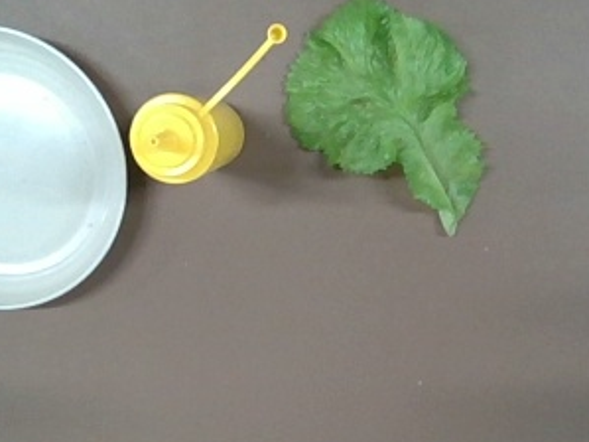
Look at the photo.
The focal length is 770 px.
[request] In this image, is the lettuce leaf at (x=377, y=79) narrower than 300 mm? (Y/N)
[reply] Y.
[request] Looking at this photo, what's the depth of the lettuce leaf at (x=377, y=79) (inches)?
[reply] About 20.2 in.
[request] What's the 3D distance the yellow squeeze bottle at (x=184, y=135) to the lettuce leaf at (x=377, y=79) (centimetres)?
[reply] About 17.5 cm.
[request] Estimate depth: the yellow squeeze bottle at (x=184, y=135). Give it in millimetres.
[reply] About 393 mm.
